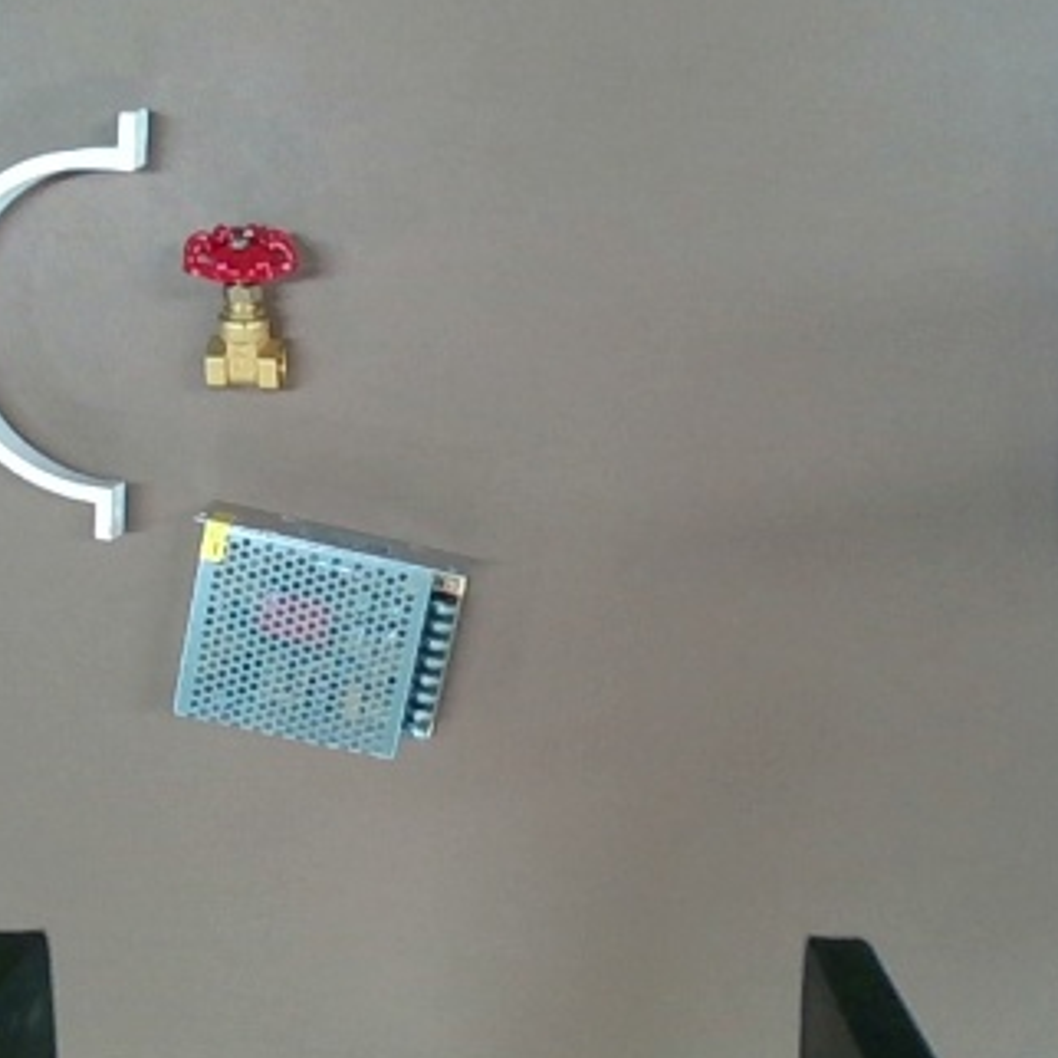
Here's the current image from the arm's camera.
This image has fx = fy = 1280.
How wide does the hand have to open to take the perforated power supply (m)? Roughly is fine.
0.12
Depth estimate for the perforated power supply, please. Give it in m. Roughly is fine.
0.61
